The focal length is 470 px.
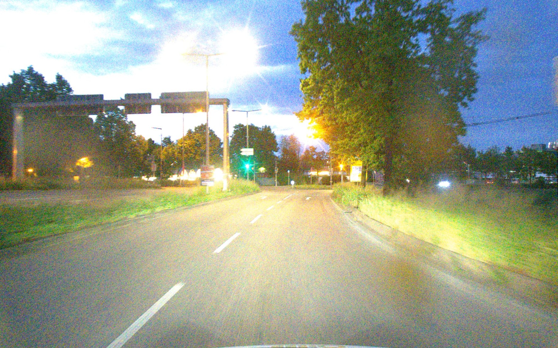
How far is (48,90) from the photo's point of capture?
5247 cm

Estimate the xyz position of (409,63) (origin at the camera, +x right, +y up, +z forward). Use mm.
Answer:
(4808, 3940, 17900)

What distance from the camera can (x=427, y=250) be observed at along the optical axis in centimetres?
859

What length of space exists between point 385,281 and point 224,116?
3024cm

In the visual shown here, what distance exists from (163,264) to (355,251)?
13.1 ft

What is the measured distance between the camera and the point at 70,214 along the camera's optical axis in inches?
434

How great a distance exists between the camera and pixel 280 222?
51.2ft

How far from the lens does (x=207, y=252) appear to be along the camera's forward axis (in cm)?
926

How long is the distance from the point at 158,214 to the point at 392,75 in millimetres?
10270

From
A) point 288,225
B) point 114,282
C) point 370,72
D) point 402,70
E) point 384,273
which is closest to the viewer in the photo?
point 114,282

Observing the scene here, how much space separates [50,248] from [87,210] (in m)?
2.68

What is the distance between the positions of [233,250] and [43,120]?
2108 inches

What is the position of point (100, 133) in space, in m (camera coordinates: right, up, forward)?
(-26.14, 5.11, 67.23)

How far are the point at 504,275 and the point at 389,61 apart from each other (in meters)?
13.3

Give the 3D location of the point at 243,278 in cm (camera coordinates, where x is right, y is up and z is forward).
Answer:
(-58, -150, 689)

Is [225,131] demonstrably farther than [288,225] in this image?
Yes

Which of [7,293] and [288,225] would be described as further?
[288,225]

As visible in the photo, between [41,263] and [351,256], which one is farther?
[351,256]

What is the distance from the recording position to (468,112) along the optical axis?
18.5m

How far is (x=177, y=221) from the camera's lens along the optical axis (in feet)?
49.4

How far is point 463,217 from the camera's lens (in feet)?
26.6

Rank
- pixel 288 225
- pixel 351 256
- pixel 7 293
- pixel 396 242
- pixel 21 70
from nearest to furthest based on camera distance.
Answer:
pixel 7 293 < pixel 351 256 < pixel 396 242 < pixel 288 225 < pixel 21 70

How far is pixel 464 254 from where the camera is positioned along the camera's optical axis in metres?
7.43
